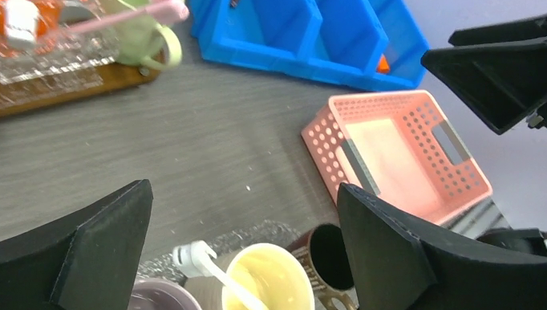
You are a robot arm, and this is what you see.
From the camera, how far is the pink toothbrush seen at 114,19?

Looks like 28.1 cm.

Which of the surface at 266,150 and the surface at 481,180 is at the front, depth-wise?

The surface at 266,150.

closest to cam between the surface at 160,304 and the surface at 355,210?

The surface at 355,210 is the nearer one.

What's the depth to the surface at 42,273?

Approximately 6.9 cm.

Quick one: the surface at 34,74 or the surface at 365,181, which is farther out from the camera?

The surface at 365,181, by depth.

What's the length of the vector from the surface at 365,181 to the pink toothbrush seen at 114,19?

My estimate is 32.9 cm.

